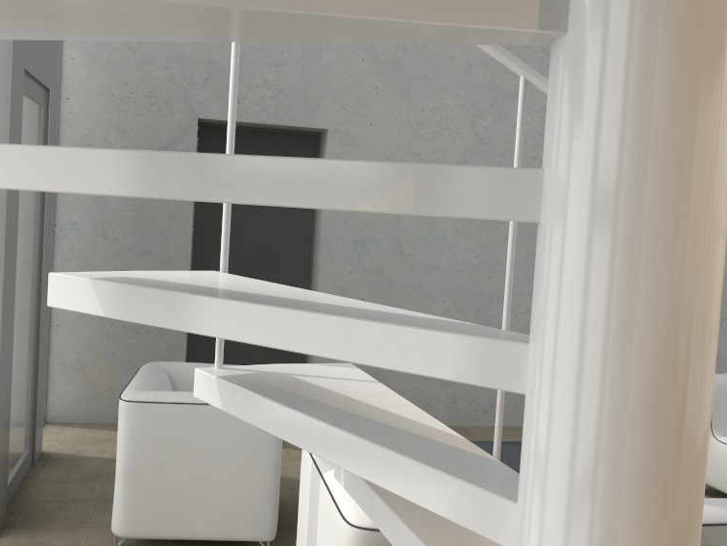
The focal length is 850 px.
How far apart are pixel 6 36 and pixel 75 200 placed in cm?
475

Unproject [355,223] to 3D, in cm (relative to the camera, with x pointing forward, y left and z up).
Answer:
(605, 5, 35)

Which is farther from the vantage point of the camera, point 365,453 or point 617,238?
point 365,453

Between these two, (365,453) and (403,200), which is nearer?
(403,200)

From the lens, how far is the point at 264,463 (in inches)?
145

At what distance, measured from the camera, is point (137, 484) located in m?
3.63

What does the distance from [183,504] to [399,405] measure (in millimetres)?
2414

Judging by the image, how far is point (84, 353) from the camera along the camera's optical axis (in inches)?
226

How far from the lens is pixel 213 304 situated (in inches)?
49.8

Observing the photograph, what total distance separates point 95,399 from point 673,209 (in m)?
5.45

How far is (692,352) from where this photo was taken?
866 mm

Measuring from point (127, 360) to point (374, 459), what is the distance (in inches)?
190

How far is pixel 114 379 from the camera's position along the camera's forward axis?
5791 millimetres

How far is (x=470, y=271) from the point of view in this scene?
6.26 meters

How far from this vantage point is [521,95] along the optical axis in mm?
1898

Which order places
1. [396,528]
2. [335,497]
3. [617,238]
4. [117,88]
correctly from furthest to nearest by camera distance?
[117,88], [335,497], [396,528], [617,238]

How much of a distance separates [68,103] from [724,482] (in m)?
4.65

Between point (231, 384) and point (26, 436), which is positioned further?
point (26, 436)

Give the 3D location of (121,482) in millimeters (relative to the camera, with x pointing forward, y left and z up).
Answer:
(3634, 1027, -886)

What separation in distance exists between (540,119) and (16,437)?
4117 millimetres

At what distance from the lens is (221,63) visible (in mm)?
5762

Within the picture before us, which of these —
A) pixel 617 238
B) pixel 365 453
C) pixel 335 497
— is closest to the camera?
pixel 617 238

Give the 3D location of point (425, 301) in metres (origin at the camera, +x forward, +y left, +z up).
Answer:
(6.20, -0.45, -0.21)
